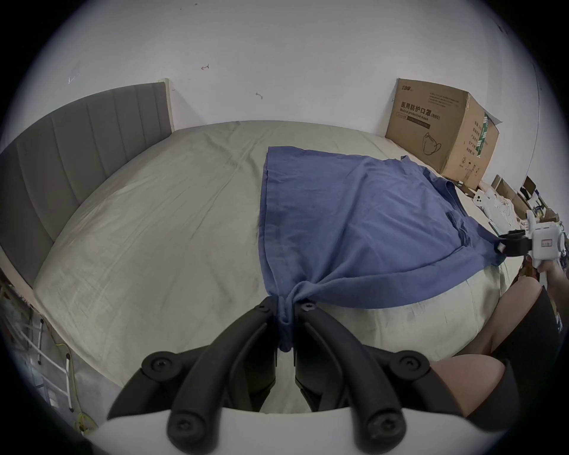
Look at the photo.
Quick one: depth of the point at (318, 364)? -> 2.2 inches
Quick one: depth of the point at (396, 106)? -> 31.9 inches
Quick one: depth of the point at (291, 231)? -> 8.7 inches
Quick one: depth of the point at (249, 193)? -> 11.4 inches
